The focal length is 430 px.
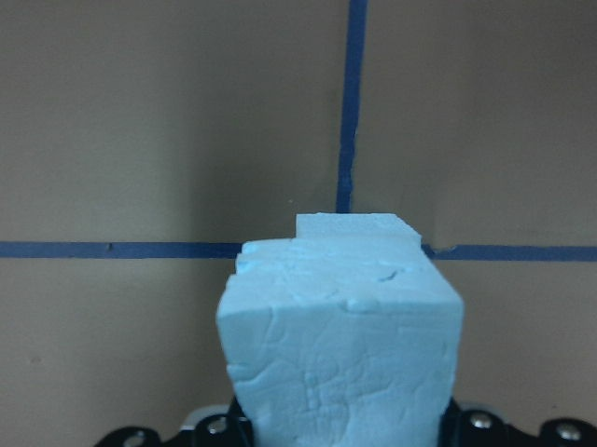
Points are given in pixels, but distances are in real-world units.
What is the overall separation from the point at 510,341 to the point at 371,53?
0.203 metres

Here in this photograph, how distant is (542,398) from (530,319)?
60 mm

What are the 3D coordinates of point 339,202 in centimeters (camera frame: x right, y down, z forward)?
(2.3, -1.4, 25.9)

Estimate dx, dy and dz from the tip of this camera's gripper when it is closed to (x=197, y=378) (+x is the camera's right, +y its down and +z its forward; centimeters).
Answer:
(-8.0, 4.2, 12.0)

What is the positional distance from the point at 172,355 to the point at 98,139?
14.0 centimetres

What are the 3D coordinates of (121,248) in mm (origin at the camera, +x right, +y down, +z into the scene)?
(-108, 14, 260)

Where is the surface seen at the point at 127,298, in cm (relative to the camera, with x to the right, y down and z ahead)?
(-10.7, 4.5, 26.7)

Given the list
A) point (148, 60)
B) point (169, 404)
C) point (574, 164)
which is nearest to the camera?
point (148, 60)

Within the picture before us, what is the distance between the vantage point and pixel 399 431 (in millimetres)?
118

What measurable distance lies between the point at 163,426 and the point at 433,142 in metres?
0.251

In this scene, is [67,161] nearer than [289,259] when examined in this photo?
No

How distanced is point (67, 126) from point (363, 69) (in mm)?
170

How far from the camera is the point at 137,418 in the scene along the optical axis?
285mm

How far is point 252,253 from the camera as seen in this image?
0.487 feet

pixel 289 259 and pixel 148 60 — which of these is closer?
pixel 289 259

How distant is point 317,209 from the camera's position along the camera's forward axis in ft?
0.852

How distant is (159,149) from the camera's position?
0.816 ft

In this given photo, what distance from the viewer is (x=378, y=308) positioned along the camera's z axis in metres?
0.106

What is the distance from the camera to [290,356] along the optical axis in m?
0.110

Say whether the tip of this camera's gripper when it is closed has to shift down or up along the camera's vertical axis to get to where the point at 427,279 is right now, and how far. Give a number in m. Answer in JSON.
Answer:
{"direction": "up", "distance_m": 0.043}

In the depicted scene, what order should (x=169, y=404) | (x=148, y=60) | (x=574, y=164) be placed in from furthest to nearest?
(x=169, y=404), (x=574, y=164), (x=148, y=60)

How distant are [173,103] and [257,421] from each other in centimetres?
18.6

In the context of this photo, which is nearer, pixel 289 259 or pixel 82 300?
pixel 289 259

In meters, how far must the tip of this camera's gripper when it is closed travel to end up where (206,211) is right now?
0.136

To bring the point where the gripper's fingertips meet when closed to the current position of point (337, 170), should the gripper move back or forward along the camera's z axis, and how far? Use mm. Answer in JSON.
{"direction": "forward", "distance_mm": 95}

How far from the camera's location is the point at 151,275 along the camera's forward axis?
0.264 metres

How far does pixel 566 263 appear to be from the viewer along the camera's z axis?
274 millimetres
